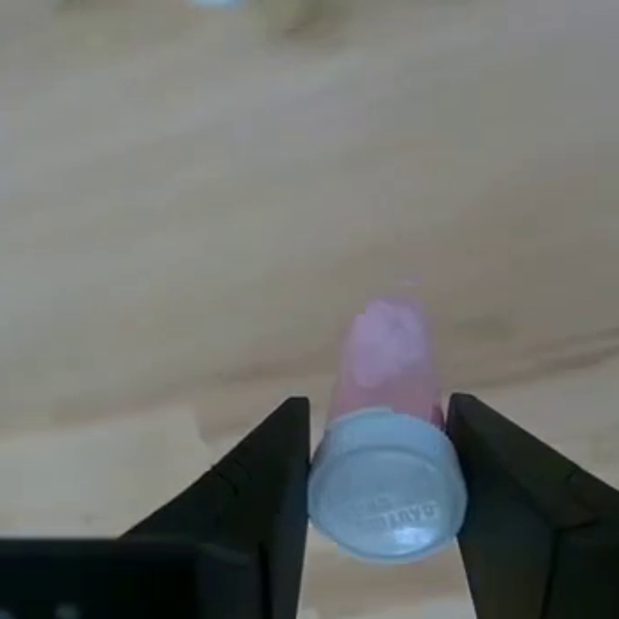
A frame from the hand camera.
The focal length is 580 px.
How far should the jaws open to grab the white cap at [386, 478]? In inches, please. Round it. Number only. 1
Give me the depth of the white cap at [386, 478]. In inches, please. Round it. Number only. 3
